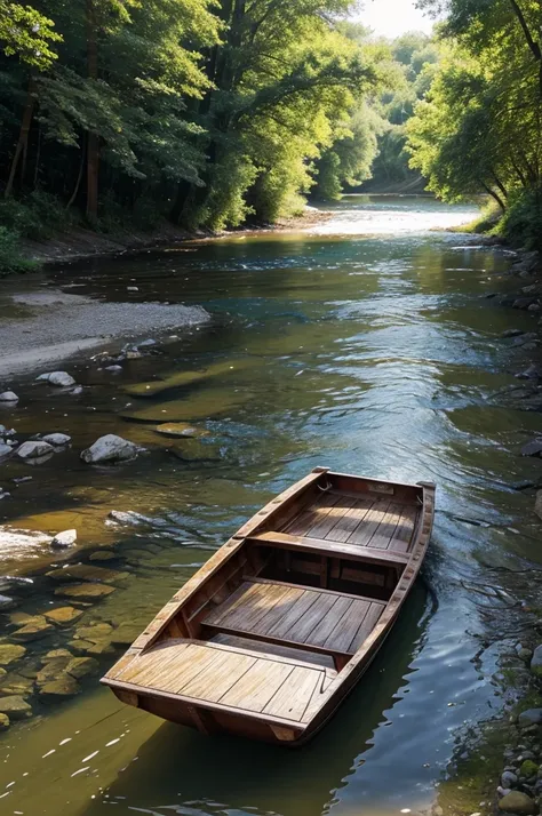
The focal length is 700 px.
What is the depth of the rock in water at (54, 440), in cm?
868.0
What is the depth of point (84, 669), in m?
4.461
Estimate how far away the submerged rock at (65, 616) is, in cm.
502.3
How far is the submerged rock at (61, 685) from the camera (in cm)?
427.0
